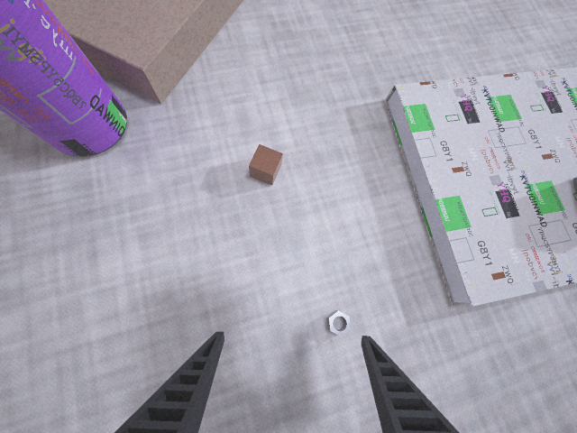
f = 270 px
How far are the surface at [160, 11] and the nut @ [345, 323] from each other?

approx. 24.3 centimeters

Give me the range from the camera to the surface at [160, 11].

approx. 18.4 centimeters

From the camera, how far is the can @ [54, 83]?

approx. 13.1 centimeters

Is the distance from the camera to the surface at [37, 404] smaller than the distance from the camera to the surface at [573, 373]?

yep

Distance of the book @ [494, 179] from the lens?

approx. 18.9 centimeters

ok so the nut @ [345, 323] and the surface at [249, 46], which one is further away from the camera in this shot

the surface at [249, 46]

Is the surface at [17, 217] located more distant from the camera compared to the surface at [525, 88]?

nope

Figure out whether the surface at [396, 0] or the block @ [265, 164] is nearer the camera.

the block @ [265, 164]

